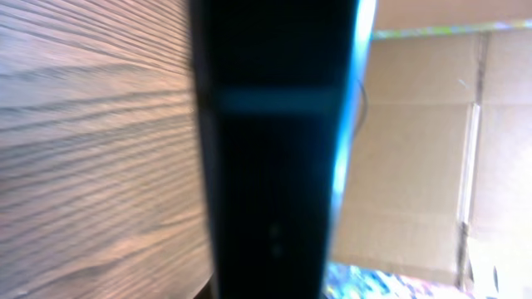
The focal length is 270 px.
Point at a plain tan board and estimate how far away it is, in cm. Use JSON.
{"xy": [421, 69], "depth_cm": 84.5}
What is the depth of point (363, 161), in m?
0.925
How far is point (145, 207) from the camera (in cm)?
20.1
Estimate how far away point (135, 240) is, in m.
0.193
